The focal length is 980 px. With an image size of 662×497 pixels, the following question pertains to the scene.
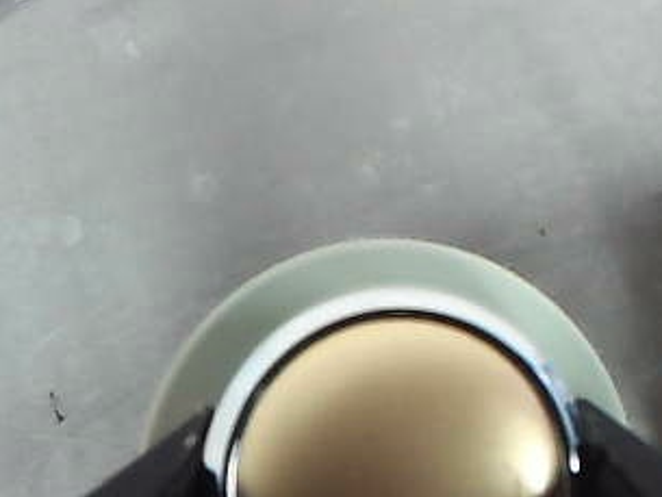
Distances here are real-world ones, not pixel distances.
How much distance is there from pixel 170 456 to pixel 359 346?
25 mm

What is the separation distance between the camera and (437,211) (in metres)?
0.475

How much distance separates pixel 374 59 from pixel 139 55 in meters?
0.124

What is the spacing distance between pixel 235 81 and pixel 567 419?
1.402 ft

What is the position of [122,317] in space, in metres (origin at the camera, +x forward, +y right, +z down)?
(0.473, -0.098, 0.033)

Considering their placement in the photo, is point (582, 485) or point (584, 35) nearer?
point (582, 485)

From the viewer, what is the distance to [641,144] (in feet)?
1.570

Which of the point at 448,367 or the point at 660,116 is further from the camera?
the point at 660,116

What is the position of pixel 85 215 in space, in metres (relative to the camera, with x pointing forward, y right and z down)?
(0.495, -0.120, -0.016)

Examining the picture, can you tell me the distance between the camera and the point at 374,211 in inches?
18.89

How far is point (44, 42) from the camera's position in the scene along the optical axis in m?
0.535

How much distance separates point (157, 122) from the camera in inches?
20.11

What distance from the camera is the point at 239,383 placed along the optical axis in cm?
11.1

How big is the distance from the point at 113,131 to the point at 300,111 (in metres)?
0.096

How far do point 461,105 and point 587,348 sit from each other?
15.01 inches

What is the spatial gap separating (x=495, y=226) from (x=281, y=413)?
14.66 inches

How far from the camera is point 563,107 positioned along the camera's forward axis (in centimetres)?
49.0

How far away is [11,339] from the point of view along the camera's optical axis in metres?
0.474

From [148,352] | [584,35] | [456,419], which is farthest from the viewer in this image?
[584,35]

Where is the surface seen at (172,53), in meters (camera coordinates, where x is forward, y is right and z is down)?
(0.525, -0.083, -0.103)

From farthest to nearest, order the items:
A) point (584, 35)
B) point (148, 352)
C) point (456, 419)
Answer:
point (584, 35) → point (148, 352) → point (456, 419)

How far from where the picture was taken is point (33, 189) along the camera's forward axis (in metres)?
0.503

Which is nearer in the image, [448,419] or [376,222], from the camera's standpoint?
[448,419]
